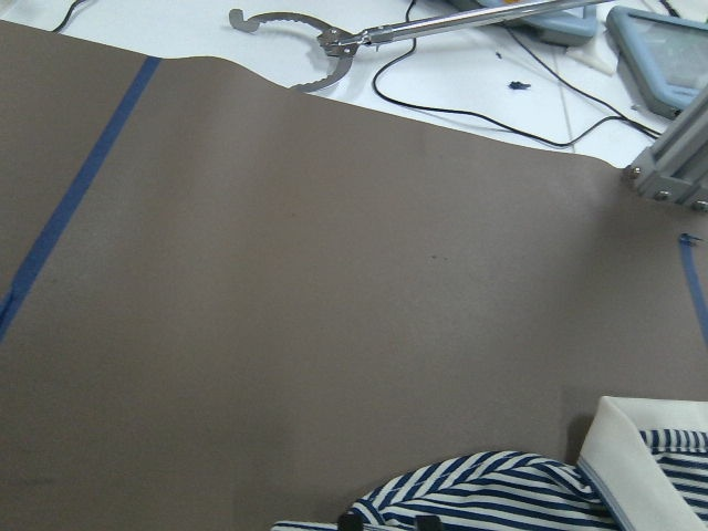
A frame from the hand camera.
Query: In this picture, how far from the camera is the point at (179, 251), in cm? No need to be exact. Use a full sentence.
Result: The point at (179, 251) sits 28cm from the camera.
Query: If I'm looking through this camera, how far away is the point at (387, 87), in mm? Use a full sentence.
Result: The distance from the camera to the point at (387, 87) is 585mm.
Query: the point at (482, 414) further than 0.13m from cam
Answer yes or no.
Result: Yes.
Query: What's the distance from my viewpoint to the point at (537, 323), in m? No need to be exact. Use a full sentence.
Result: Looking through the camera, the point at (537, 323) is about 0.31m away.
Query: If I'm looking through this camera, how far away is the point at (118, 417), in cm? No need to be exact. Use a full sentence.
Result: The point at (118, 417) sits 23cm from the camera.
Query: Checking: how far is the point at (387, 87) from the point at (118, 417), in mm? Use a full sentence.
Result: Taking depth into account, the point at (387, 87) and the point at (118, 417) are 470mm apart.
